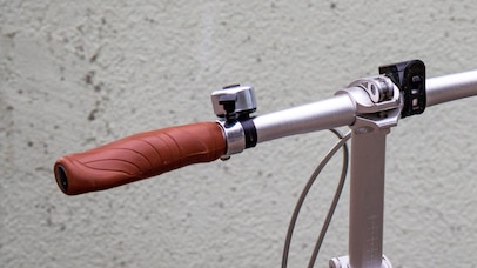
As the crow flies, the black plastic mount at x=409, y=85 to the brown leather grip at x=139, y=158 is 0.8 feet.
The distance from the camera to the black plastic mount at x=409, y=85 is 3.9 feet.
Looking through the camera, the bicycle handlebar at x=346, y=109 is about 3.8 feet away.
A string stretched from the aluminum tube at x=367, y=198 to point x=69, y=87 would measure 1.5 feet.
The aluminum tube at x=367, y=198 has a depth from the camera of 4.0 feet.
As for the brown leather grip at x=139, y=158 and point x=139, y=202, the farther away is point x=139, y=202.
